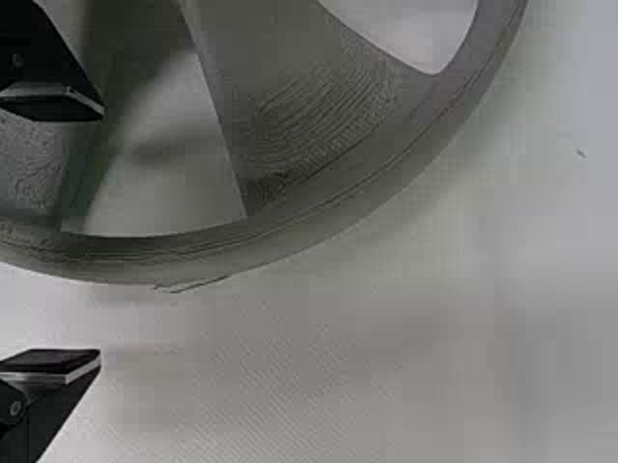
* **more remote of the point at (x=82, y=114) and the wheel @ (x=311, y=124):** wheel @ (x=311, y=124)
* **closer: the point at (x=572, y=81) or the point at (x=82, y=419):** point at (x=82, y=419)
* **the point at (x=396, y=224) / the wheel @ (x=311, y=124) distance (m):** 0.055
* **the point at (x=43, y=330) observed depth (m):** 0.166
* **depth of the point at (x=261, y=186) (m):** 0.164
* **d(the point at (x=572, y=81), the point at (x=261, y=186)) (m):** 0.145
